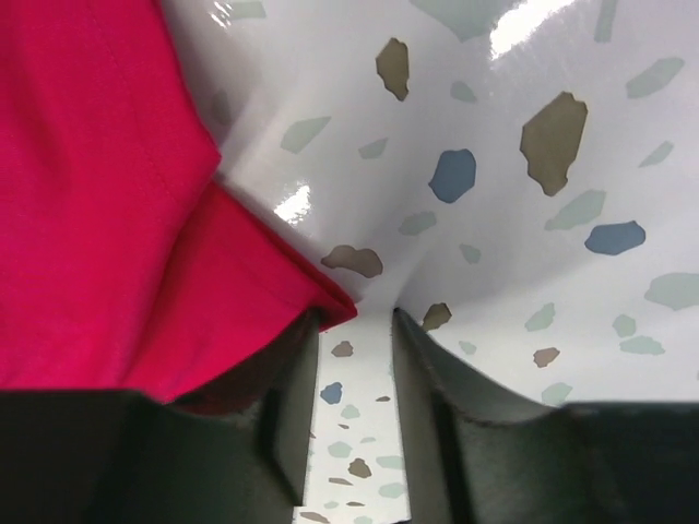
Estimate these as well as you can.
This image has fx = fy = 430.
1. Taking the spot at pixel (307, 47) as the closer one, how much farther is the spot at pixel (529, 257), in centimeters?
Close to 3.1 cm.
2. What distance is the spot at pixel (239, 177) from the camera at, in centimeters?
12.1 cm or so.
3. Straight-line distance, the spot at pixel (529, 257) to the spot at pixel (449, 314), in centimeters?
roughly 3.3 cm
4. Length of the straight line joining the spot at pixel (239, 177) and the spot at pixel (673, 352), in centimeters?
About 15.6 cm.
